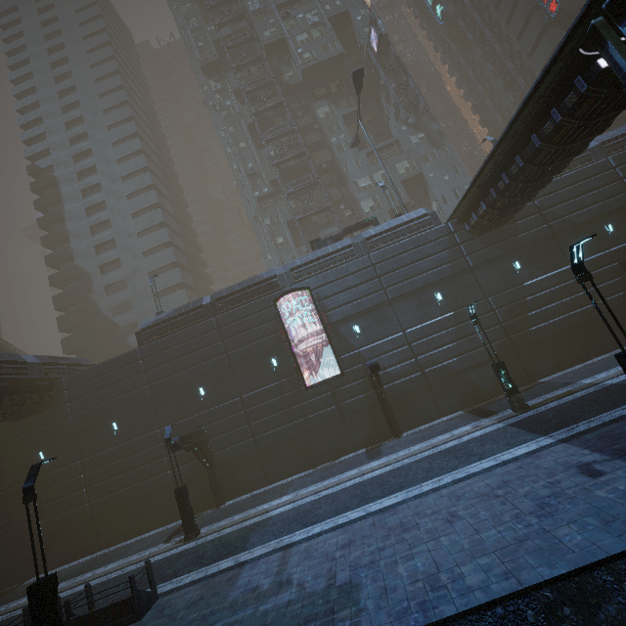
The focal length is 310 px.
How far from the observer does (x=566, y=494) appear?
7758 millimetres

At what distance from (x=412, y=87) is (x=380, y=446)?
137ft

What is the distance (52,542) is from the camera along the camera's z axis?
21000 mm

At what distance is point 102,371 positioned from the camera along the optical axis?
897 inches

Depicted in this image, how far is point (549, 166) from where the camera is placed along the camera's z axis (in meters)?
14.6

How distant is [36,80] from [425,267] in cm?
6558

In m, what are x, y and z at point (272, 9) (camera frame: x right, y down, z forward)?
(-5.49, -41.06, 42.31)

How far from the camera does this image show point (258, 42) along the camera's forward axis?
41844 mm

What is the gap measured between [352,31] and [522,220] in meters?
38.9

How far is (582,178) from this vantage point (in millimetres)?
21859

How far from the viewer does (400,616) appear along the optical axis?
609 centimetres

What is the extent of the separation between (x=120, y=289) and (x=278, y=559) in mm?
39591

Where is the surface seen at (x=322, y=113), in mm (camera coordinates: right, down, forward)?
(1244, -26650, 41906)

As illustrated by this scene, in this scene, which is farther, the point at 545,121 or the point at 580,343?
the point at 580,343

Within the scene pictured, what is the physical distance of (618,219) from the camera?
21266 millimetres

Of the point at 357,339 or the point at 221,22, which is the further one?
the point at 221,22

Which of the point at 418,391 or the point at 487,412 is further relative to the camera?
the point at 418,391

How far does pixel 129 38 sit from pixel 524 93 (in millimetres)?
72083

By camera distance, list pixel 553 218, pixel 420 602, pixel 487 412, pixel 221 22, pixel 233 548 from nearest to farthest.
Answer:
pixel 420 602
pixel 233 548
pixel 487 412
pixel 553 218
pixel 221 22

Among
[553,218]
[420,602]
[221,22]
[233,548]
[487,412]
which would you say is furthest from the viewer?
[221,22]

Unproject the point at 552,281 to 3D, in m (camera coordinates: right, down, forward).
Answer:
(15.84, -2.11, 20.73)

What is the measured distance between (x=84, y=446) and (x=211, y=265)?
2217 inches

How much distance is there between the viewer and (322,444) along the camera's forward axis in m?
20.4
